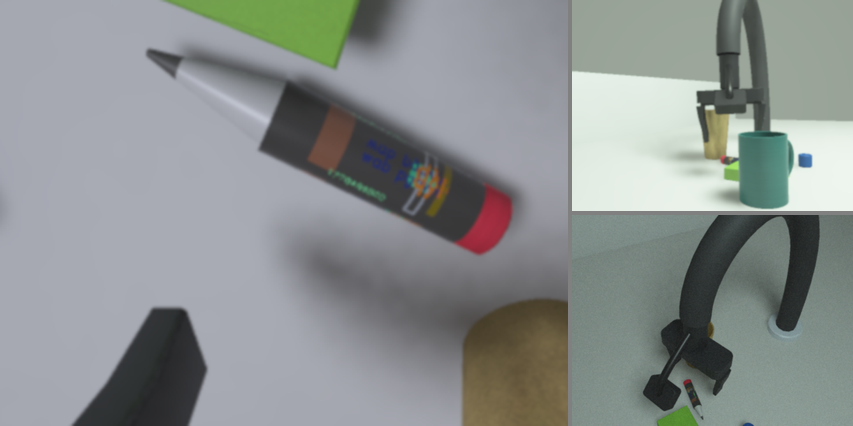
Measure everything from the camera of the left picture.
less depth (the marker @ (349, 152) vs the point at (506, 240))	The marker @ (349, 152)
the point at (29, 219) distance to camera	6.8 inches
camera depth of the point at (319, 204)	5.9 inches
the point at (494, 130) depth from viewpoint	5.0 inches
Euclidean distance the marker @ (349, 152) to the point at (506, 240)	2.5 inches
depth reading for the point at (12, 312)	8.0 inches
